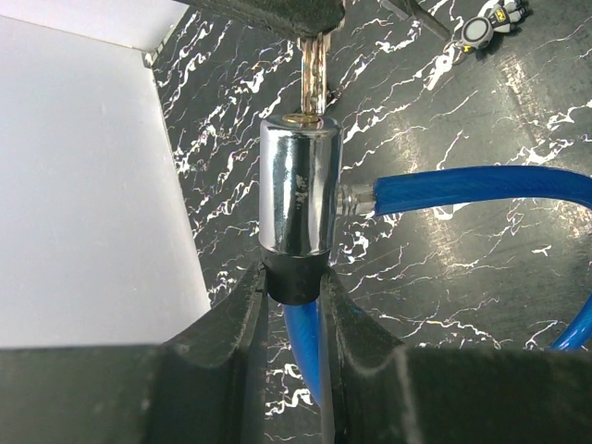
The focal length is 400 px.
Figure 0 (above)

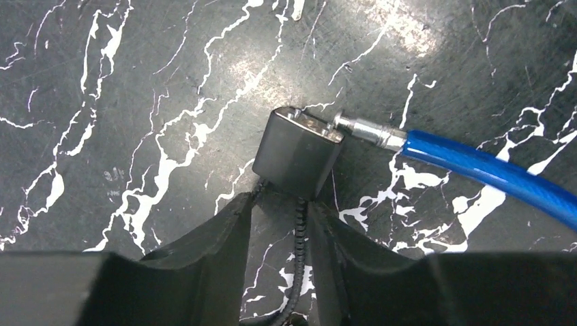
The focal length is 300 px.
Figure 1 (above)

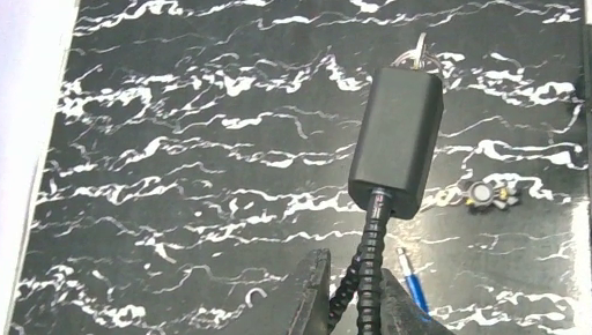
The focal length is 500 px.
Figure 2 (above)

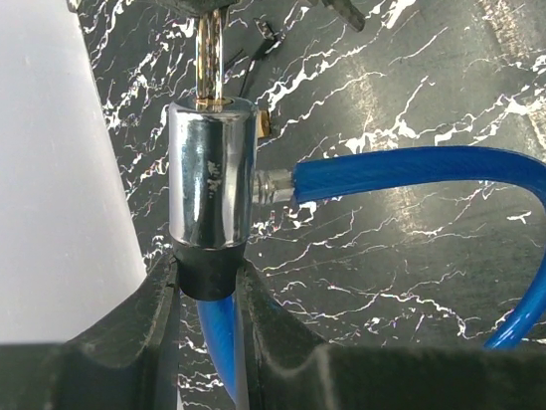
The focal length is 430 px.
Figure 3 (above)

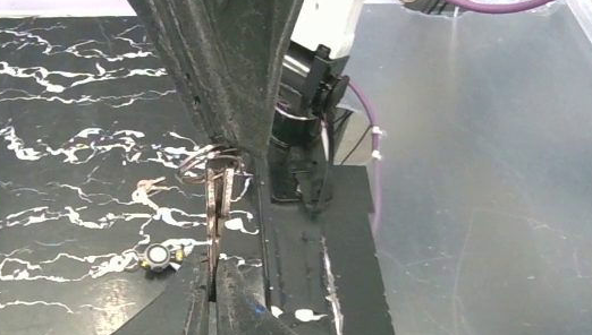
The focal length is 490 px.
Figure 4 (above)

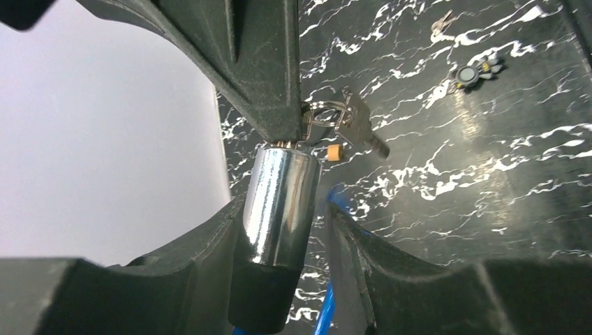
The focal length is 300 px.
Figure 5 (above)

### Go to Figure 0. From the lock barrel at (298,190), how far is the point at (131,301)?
approx. 0.663 m

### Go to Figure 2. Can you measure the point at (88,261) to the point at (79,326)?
approx. 0.081 m

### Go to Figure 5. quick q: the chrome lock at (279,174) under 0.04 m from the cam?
no

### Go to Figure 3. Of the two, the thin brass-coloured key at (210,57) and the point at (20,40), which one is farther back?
the point at (20,40)

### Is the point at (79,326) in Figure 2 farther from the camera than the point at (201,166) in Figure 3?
yes

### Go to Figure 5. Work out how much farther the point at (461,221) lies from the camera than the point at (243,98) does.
approx. 0.304 m

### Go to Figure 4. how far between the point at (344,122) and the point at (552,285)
approx. 0.288 m

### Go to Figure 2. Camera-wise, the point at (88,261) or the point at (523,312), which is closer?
the point at (523,312)

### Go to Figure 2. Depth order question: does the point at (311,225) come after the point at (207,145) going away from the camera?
no

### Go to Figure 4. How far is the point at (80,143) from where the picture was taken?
approx. 0.556 m

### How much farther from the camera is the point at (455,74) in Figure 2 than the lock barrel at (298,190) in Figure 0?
0.459 m

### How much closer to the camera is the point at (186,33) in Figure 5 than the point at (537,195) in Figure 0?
0.043 m

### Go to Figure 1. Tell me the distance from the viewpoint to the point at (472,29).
approx. 0.123 m

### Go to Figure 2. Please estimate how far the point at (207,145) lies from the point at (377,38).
approx. 0.251 m

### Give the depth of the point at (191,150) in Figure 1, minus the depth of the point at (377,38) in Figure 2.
-0.466 m

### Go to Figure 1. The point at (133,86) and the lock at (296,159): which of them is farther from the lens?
the point at (133,86)

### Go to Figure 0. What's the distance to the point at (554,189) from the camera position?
approx. 0.153 m

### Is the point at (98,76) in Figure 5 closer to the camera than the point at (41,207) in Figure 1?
no

